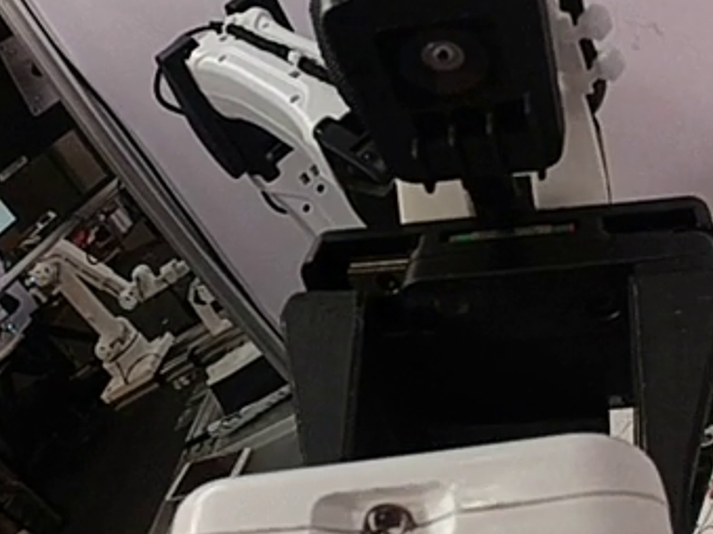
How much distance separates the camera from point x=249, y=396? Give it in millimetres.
Approximately 1042 millimetres.
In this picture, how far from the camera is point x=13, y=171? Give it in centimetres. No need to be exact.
Approximately 90 centimetres.
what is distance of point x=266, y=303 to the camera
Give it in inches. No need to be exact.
Approximately 35 inches.
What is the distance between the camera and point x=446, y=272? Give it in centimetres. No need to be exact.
Approximately 16 centimetres.
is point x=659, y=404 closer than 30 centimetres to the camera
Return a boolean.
True
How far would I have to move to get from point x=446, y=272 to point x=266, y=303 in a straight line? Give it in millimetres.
Approximately 755 millimetres.
